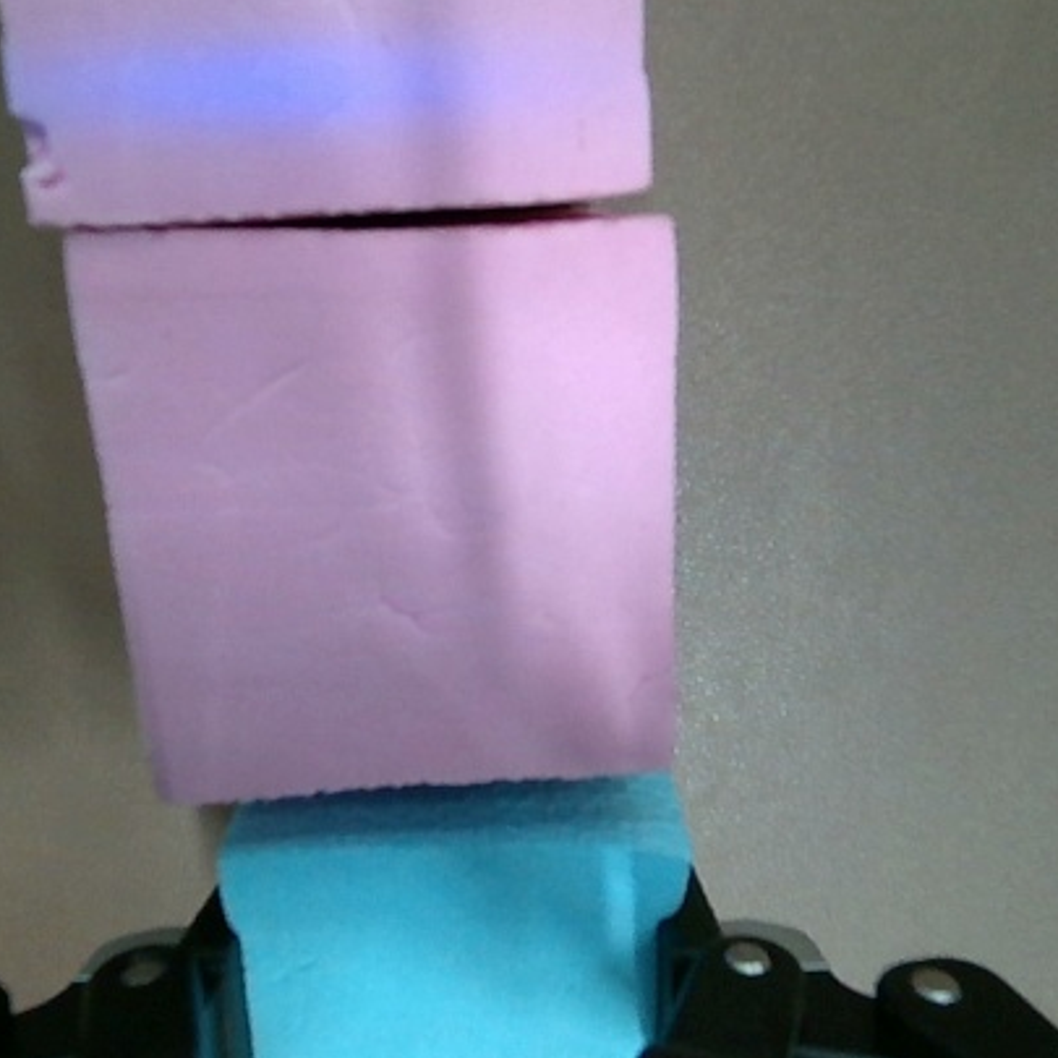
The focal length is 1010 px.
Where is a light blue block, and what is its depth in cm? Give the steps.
Location: (450, 941)
Edges: (246, 967), (650, 945)
Size in the image = √((650 − 246)² + (967 − 945)²) = 405 px
Physical size ≈ 4.7 cm
Depth = focal length × physical size / size in the image = 1010 × 4.7 / 405 = 11.7 cm
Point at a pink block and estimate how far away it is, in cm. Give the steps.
Location: (246, 40)
Edges: (7, 46), (642, 33)
Size in the image = √((642 − 7)² + (46 − 33)²) = 635 px
Physical size ≈ 5.8 cm
Depth = focal length × physical size / size in the image = 1010 × 5.8 / 635 = 9.2 cm
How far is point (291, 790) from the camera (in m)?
0.110
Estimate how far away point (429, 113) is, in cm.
9.4
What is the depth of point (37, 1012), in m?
0.113
